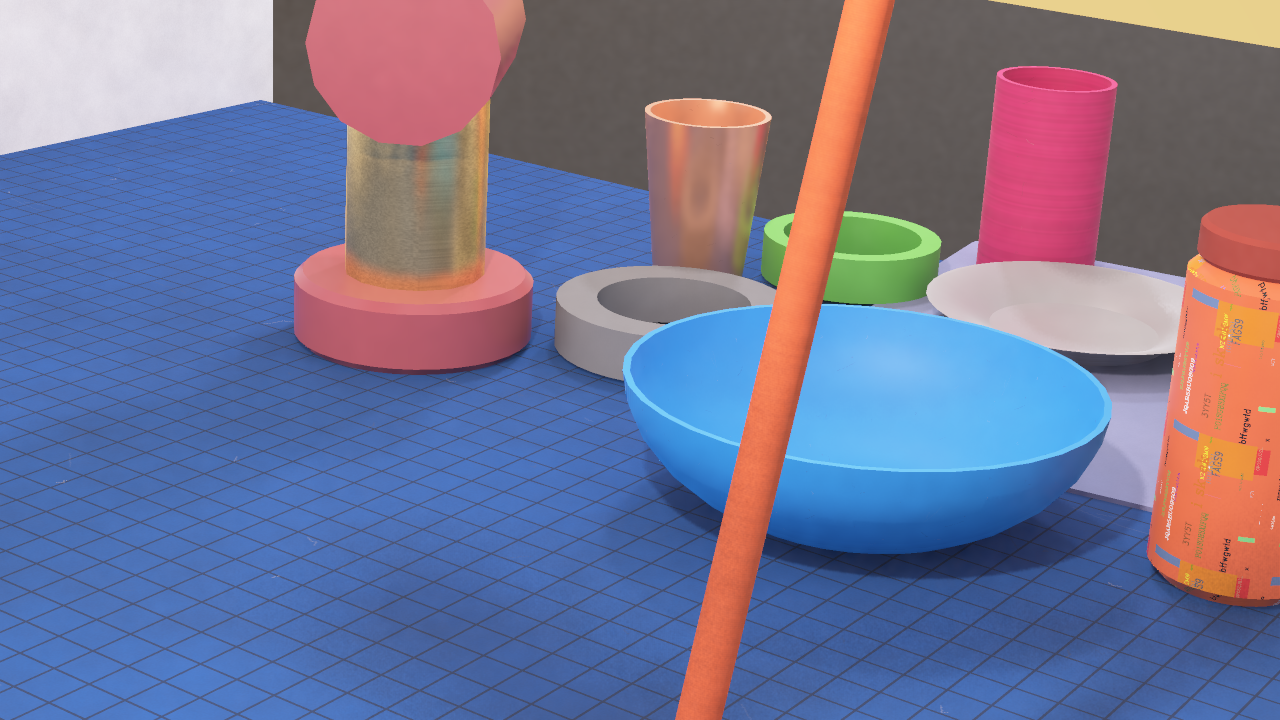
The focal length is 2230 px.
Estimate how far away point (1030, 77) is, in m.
1.259
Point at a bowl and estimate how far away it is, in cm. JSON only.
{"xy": [875, 418], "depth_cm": 98.7}
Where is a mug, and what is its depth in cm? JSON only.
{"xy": [1046, 165], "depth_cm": 121.4}
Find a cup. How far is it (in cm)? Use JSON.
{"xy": [703, 180], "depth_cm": 115.6}
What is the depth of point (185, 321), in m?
1.105
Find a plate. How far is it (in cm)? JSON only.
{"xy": [1066, 308], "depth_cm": 118.6}
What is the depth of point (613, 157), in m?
4.148
